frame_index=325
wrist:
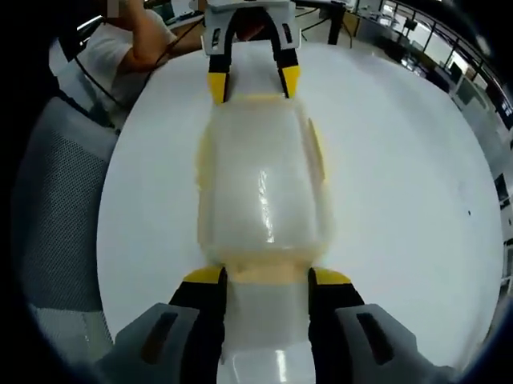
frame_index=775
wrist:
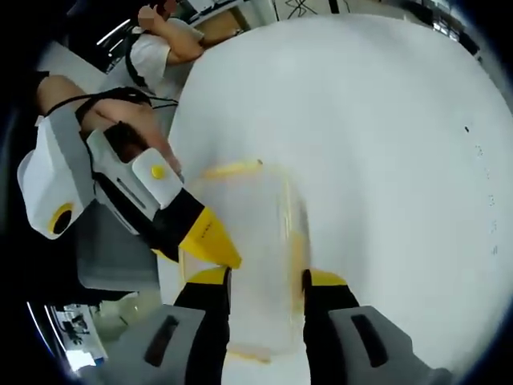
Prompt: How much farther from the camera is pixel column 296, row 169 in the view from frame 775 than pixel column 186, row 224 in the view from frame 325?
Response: 5.9 cm

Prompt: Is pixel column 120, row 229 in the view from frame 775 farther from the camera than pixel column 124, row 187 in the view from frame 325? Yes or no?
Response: yes

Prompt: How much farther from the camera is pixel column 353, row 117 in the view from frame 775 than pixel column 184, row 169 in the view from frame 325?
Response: 2.5 cm

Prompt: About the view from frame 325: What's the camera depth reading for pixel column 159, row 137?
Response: 17.8 cm

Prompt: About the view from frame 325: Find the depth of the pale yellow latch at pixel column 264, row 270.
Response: 12.4 cm

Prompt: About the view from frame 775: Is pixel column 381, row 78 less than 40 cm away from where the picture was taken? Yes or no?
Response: yes

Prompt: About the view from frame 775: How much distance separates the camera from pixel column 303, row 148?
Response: 20.1 cm

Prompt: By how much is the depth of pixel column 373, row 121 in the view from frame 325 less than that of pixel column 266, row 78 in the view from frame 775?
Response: 7.2 cm

